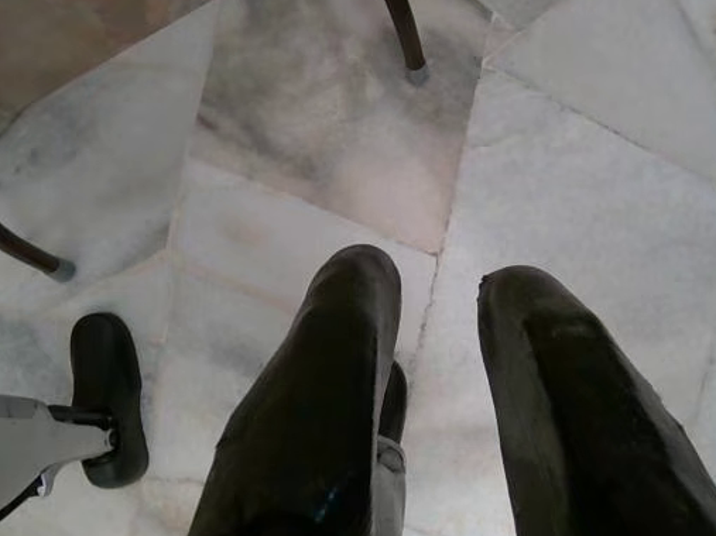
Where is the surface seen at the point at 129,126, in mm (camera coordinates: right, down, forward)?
(-266, -165, 675)

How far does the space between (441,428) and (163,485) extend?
0.320 meters

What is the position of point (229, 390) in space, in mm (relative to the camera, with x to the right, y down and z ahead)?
(-145, 137, 656)

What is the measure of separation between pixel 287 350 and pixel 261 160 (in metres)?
0.612

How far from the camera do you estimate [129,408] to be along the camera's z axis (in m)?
0.648

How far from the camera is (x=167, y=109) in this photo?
0.672 metres

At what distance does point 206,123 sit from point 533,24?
397 mm

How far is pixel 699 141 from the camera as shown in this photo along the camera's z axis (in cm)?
63.2

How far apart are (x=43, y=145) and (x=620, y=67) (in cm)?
67.9

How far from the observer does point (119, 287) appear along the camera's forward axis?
670 mm

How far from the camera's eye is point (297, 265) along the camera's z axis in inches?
25.79

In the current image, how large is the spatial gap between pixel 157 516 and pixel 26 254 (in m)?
0.322

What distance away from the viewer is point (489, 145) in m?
0.644

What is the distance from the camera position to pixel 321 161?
0.657 meters

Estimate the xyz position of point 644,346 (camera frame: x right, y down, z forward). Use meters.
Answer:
(0.323, 0.089, 0.627)

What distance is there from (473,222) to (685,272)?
0.248 m

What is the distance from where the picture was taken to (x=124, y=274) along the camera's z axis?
0.670 meters

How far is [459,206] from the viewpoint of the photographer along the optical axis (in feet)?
2.115
